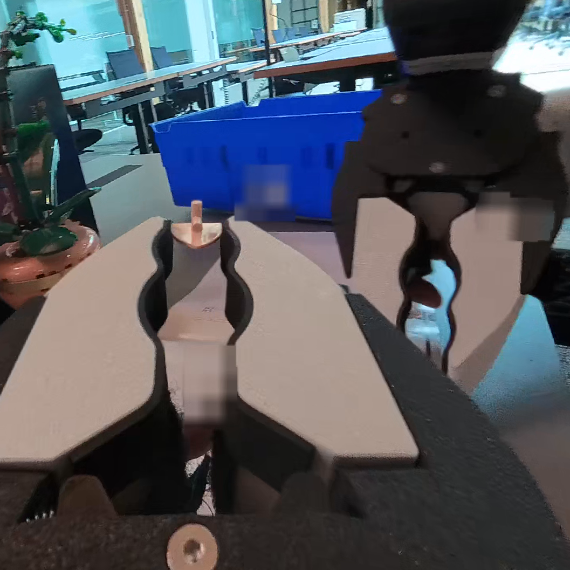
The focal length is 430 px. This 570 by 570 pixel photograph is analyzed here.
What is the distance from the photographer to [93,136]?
108.82 inches

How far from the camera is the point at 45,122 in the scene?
0.816ft

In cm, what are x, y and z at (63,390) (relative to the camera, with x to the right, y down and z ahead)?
(-3.8, 1.8, 6.9)

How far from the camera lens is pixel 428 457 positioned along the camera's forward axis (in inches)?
2.81

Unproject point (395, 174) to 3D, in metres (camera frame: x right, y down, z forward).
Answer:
(0.050, -0.054, 0.220)

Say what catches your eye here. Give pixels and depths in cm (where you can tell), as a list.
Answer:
- potted lego orchid (34, 238): 25.2 cm
- blue bin (253, 160)

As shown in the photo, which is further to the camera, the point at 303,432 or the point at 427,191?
the point at 427,191

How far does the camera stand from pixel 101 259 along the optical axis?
3.92 inches

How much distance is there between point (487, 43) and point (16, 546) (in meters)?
0.202

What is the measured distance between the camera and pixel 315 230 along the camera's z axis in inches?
17.52

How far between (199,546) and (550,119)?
290mm

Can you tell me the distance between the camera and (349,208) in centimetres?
22.6

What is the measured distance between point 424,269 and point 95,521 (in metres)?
0.217

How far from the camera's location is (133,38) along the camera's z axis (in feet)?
13.293

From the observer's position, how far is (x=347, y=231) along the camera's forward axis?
0.736ft

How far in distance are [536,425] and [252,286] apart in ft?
0.620
